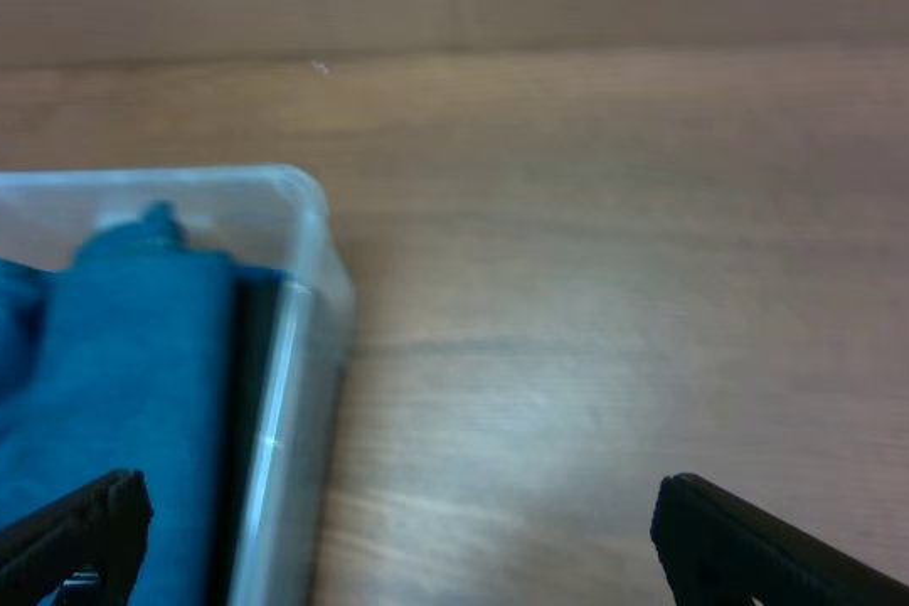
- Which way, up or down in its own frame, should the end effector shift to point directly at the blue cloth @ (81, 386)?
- It's down.
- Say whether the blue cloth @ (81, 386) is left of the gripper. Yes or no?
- Yes.
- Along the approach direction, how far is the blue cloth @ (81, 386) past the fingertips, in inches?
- Looks like 7.3 inches.
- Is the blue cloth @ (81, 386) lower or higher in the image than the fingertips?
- The blue cloth @ (81, 386) is higher in the image.
